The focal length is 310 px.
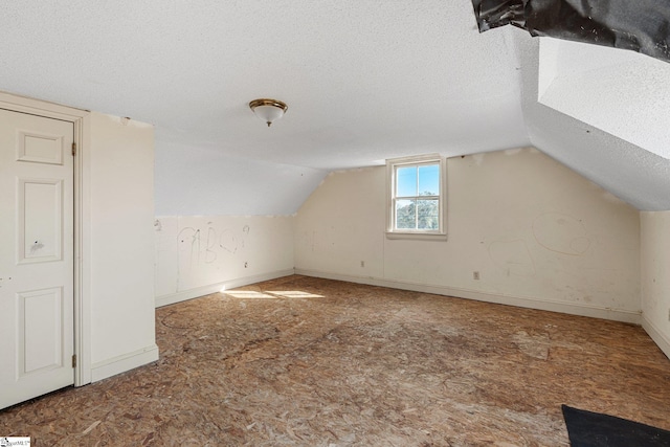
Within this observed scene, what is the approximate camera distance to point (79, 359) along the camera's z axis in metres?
2.35

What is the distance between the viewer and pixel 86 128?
2396mm

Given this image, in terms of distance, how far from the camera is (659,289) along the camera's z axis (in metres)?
2.98

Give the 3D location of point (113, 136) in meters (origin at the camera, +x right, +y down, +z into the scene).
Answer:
(-1.79, -0.70, 2.53)

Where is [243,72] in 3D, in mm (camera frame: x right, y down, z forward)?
(-545, -897, 1866)

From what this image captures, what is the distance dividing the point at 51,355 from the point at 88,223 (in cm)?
98

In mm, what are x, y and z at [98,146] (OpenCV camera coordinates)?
(-1842, -604, 2447)

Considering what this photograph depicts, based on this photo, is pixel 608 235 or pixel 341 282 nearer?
pixel 608 235

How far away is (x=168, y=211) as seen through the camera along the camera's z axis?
14.5 ft

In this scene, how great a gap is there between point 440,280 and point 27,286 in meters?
4.69

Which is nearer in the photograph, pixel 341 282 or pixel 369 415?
pixel 369 415

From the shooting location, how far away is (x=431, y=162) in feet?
16.2

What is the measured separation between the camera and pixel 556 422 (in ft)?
6.22

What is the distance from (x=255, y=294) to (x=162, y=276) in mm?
1345

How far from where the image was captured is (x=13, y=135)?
2.10 meters

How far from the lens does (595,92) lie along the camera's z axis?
1.71 metres

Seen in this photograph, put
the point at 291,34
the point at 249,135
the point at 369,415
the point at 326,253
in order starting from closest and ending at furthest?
the point at 291,34
the point at 369,415
the point at 249,135
the point at 326,253

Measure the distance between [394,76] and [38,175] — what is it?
2.53 metres

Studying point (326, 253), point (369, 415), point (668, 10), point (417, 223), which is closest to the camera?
point (668, 10)

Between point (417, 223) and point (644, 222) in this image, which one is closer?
point (644, 222)

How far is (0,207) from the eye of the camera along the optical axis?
80.9 inches

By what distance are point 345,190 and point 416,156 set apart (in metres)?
1.63

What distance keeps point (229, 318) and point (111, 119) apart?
2.42m
